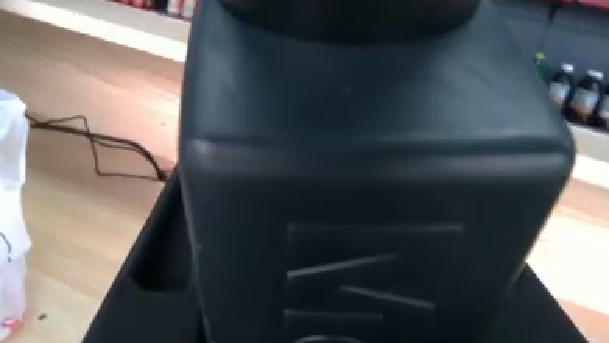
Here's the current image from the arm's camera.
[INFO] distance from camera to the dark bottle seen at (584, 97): 180.1 centimeters
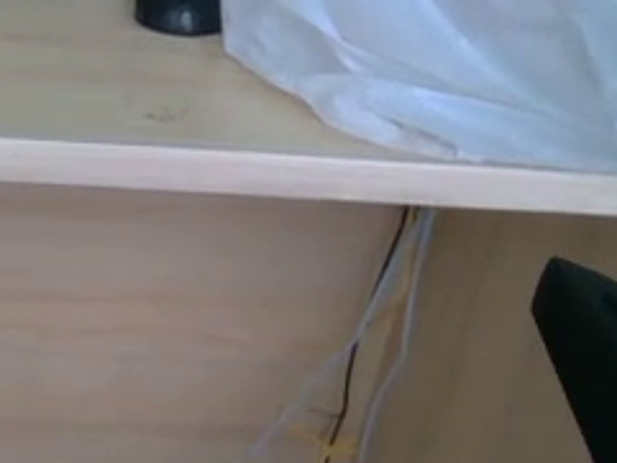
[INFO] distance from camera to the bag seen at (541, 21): 30.4 centimeters
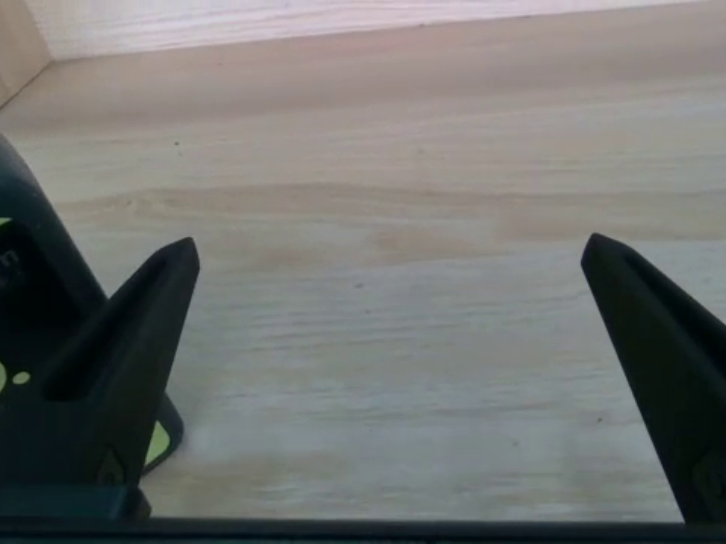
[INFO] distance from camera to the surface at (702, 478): 7.9 centimeters
